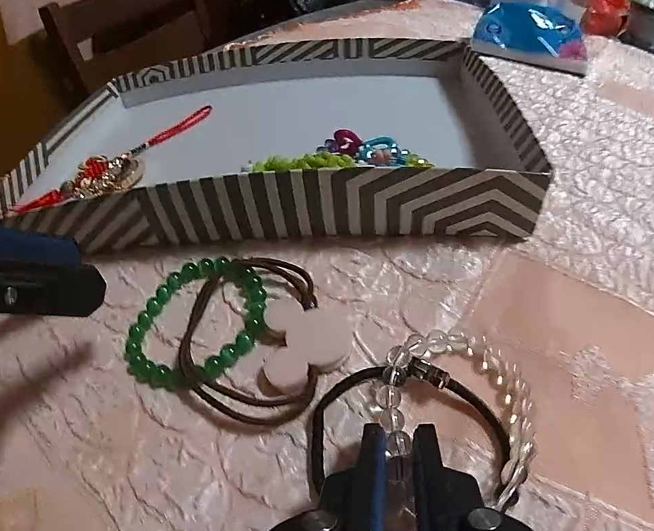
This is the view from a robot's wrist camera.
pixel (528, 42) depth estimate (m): 0.381
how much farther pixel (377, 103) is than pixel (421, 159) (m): 0.080
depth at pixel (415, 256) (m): 0.178
